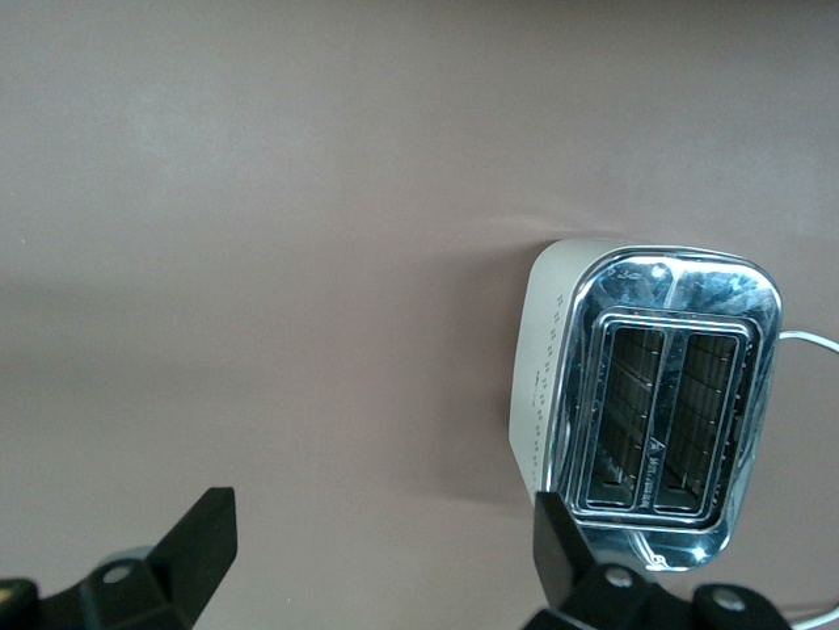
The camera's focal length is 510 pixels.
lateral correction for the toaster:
6.9 inches right
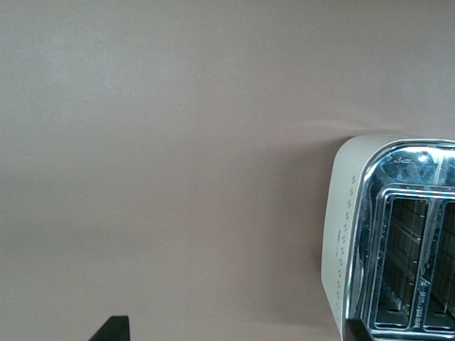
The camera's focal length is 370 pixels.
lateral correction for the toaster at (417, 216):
6.6 inches right
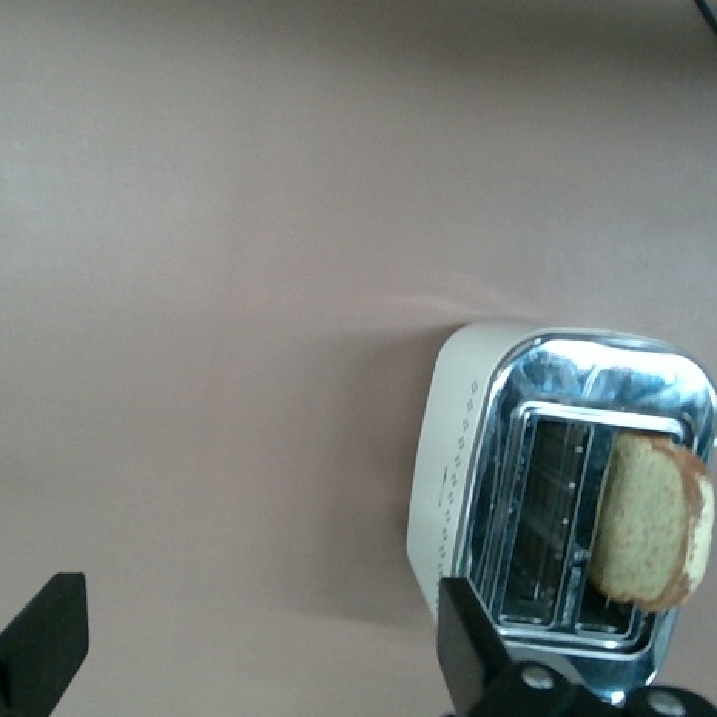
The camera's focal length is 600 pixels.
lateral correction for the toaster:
5.9 inches right
